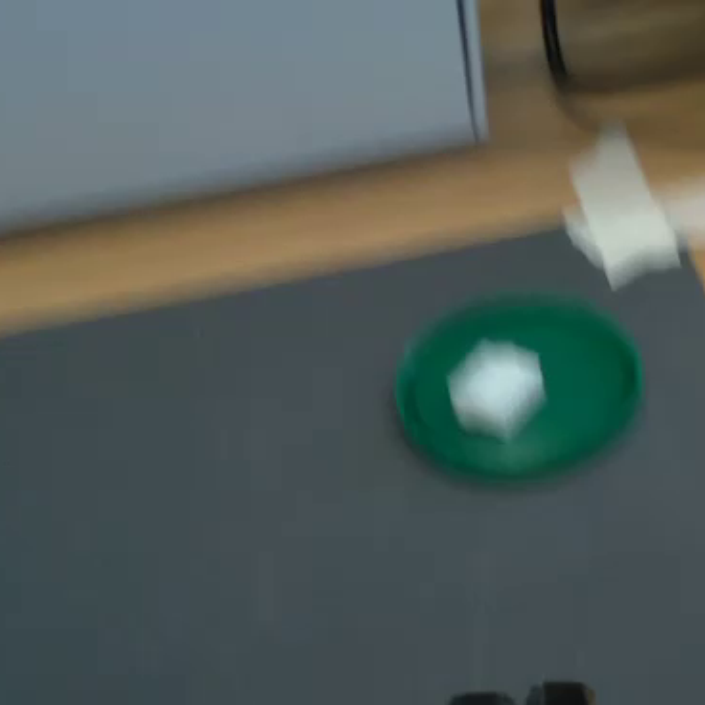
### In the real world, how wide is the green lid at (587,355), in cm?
Best guess: 9.1 cm.

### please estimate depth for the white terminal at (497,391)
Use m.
Maybe 0.423 m.

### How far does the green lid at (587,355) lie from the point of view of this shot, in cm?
Its depth is about 44.5 cm.

